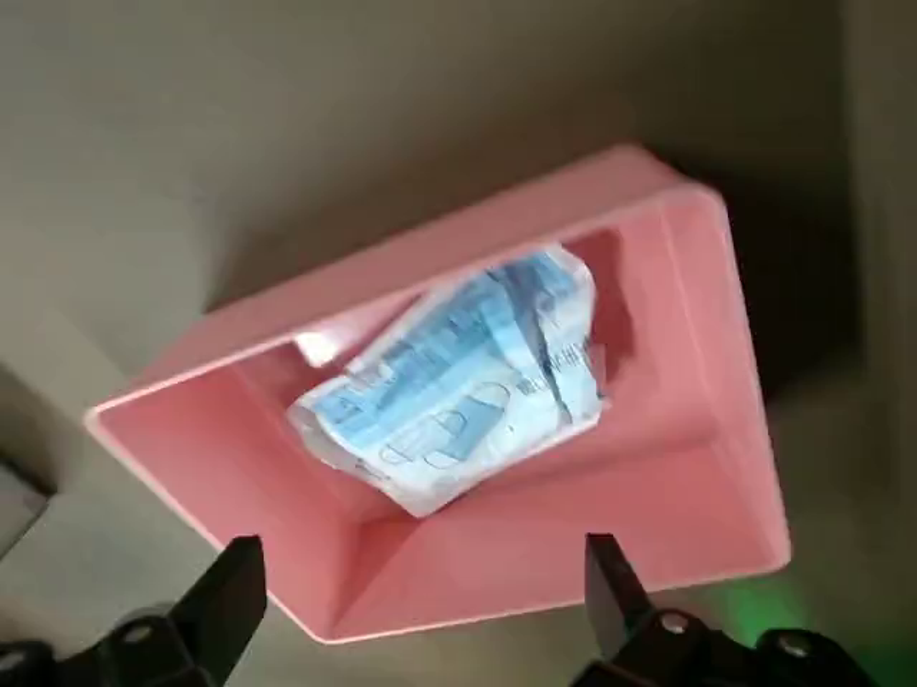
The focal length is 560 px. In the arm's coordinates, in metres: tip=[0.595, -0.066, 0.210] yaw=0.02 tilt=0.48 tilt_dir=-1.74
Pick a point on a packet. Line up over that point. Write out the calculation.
Packet: pixel (459, 379)
Where the gripper would land: (480, 247)
Offset right in the image ≈ -0.011 m
Offset up in the image ≈ -0.079 m
Image right, in the arm's axes = (cos(yaw), sin(yaw)) = (cos(0.02), sin(0.02)) = (1.000, 0.020)
Image up, in the arm's axes = (-sin(yaw), cos(yaw)) = (-0.020, 1.000)
Move = offset right · image right + offset up · image up = -0.011 · (1.000, 0.020) + (-0.079) · (-0.020, 1.000) = (-0.009, -0.079) m
Goal = tip + move = (0.595, -0.066) + (-0.009, -0.079) = (0.586, -0.145) m
Length of the move = √((-0.009)² + (-0.079)²) = 0.080 m
Lined up to begin with (within 0.02 m)? 0.080 ≥ 0.02, so no
